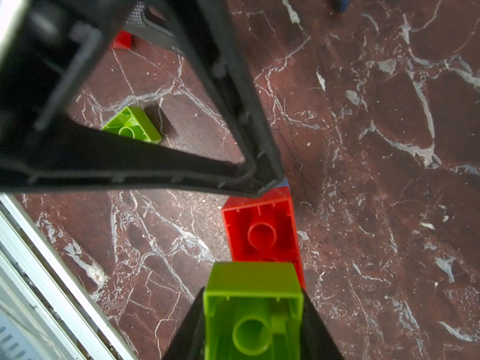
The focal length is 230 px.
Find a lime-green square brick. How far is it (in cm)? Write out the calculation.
Location: (252, 294)
Opposite edges: (205, 319), (301, 319)
Size in pixels = 301 - 205 = 96 px
Real size ≈ 3.1 cm
Depth = focal length × real size / size in pixels = 230 × 3.1 / 96 = 7.4 cm
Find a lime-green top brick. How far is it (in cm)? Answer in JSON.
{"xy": [130, 124], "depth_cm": 19.2}
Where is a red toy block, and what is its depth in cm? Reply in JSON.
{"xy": [126, 40], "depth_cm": 19.0}
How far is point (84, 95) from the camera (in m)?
0.206
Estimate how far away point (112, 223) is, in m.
0.224
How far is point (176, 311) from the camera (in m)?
0.233
